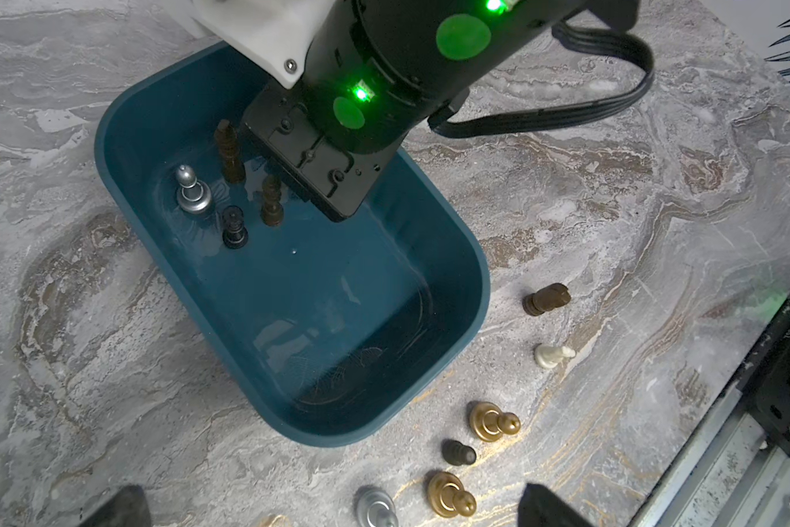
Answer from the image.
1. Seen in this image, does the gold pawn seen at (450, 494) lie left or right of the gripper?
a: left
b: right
b
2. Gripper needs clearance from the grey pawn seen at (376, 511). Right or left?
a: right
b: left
b
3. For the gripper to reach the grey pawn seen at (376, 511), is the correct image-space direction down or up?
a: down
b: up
a
